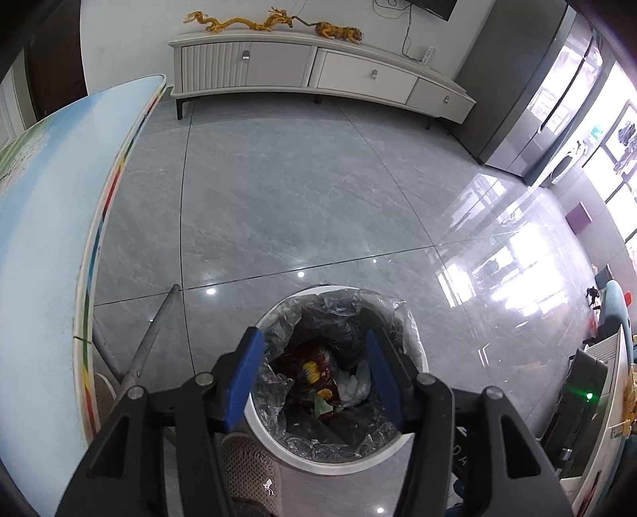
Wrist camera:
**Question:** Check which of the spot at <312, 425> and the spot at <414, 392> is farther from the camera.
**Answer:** spot at <312, 425>

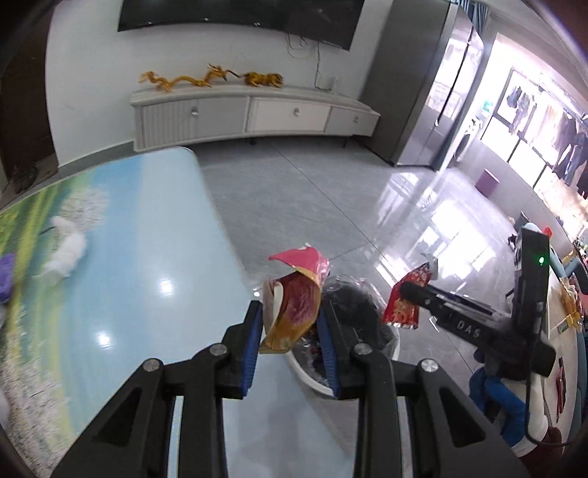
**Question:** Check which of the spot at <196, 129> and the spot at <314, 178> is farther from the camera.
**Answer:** spot at <314, 178>

